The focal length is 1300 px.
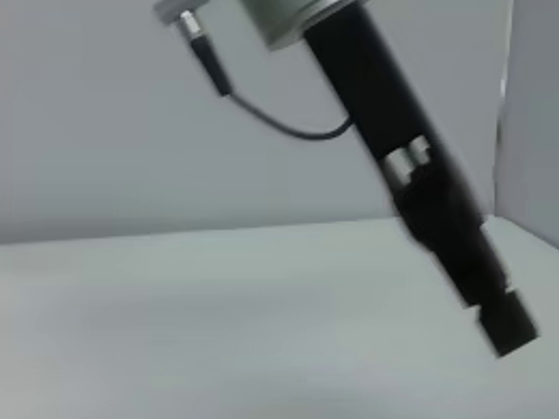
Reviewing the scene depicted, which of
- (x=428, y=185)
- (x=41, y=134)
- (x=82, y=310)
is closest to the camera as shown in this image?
(x=428, y=185)

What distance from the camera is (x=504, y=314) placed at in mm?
496

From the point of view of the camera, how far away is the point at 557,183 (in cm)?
97.3

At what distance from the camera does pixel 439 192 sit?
0.477 meters

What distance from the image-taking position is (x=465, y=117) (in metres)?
1.032

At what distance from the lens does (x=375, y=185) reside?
1.026 meters

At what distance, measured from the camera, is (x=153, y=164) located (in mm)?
970

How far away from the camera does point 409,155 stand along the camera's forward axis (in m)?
0.474

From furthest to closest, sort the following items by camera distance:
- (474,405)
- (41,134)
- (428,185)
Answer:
1. (41,134)
2. (474,405)
3. (428,185)

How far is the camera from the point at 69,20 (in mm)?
921

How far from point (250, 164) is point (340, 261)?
11.5 centimetres

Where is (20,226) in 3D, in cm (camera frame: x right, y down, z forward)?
(-18.6, 1.2, 95.6)

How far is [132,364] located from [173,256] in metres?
0.186

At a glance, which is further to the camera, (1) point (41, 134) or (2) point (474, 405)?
(1) point (41, 134)

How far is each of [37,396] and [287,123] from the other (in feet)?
1.156

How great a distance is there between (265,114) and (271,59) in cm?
4.2

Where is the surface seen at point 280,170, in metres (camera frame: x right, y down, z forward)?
(0.001, -0.030, 0.999)

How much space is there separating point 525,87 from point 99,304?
384 millimetres

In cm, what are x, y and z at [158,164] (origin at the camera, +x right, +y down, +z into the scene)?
(-9.0, -3.4, 97.0)

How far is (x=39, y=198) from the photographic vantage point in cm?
95.4

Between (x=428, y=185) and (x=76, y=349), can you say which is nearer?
(x=428, y=185)

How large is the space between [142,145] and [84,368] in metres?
0.261

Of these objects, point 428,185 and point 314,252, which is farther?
point 314,252
